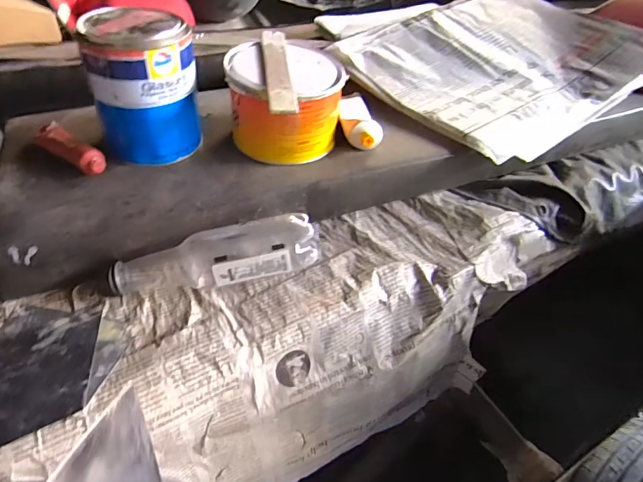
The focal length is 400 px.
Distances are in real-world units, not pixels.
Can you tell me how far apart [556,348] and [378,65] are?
996 mm

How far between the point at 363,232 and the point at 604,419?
40.21 inches

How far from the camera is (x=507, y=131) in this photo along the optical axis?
50.3 centimetres

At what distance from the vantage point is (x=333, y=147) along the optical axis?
46.7 centimetres

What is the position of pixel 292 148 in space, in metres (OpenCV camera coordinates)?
(-0.031, -0.098, 0.424)

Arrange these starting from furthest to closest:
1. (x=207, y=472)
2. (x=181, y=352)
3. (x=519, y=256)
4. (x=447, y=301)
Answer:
(x=519, y=256) → (x=447, y=301) → (x=207, y=472) → (x=181, y=352)

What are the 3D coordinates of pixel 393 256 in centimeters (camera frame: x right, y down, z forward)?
(7.3, 1.6, 43.1)

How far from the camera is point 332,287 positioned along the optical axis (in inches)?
15.59

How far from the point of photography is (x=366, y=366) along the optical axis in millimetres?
403

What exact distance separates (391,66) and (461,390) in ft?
1.553

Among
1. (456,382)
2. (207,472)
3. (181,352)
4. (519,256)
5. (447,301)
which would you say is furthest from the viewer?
(456,382)

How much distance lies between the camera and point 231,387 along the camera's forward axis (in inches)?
13.17

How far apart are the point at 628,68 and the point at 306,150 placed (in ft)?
1.587

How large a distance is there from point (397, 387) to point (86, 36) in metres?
0.469

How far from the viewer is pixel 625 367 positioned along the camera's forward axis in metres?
1.063

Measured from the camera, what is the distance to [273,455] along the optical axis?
0.419 m

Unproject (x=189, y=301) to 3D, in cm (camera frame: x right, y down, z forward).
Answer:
(-12.4, 5.7, 37.0)

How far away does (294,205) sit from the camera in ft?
1.380

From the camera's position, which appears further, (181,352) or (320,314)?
(320,314)

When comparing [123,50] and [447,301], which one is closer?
[123,50]

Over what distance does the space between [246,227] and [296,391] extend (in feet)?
0.523

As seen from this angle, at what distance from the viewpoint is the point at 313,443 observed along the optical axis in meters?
0.449

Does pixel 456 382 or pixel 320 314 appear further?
pixel 456 382
